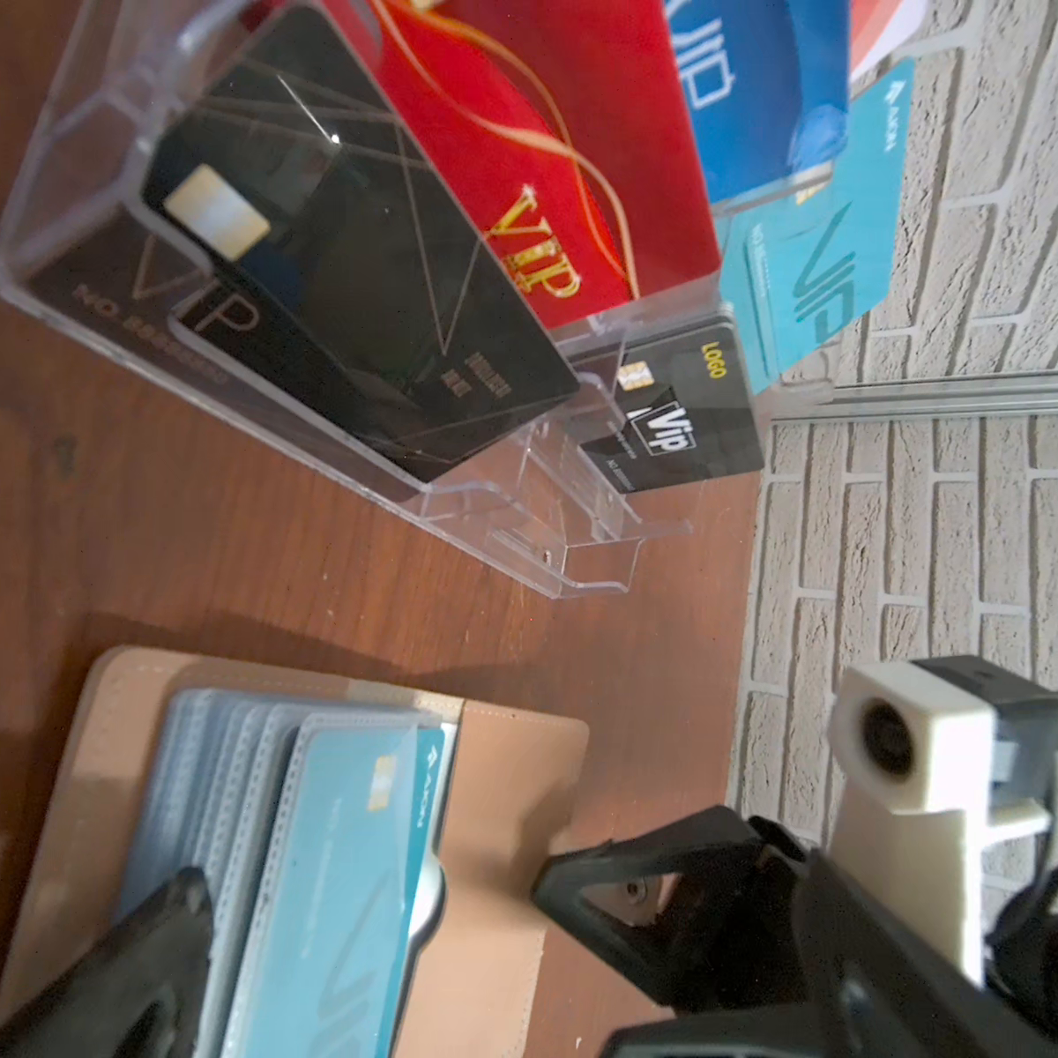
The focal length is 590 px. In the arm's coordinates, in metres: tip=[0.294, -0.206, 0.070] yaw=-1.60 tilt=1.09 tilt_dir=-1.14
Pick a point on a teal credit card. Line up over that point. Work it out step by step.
Teal credit card: pixel (808, 255)
Spot straight below the gripper: (323, 830)
Error right in the picture ~ 0.120 m
Error up in the picture ~ 0.127 m
Picture right, in the arm's axes = (cos(yaw), sin(yaw)) = (cos(-1.60), sin(-1.60)) = (-0.029, -1.000)
Picture up, in the arm's axes = (-sin(yaw), cos(yaw)) = (1.000, -0.029)
Move = error right * picture right + error up * picture up = 0.120 * (-0.029, -1.000) + 0.127 * (1.000, -0.029) = (0.124, -0.124) m
Target = tip + move = (0.294, -0.206) + (0.124, -0.124) = (0.418, -0.330) m
Length of the move = sqrt(0.124**2 + (-0.124)**2) = 0.175 m
Already lined up (within 0.02 m)? 0.175 >= 0.02, so no
